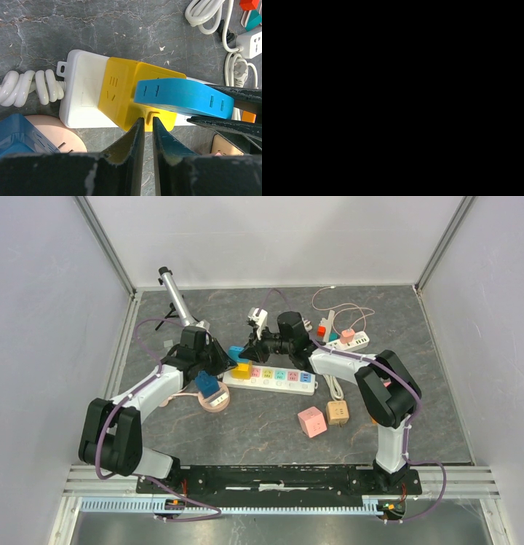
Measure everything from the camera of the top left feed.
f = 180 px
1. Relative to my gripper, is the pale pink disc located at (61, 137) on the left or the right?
Left
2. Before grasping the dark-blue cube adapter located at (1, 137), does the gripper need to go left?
Yes
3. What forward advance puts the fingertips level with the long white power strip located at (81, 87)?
0.038 m
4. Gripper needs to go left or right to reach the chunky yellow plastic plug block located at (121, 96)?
Left
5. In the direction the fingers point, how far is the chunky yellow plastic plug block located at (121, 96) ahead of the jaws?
0.017 m
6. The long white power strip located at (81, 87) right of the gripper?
No
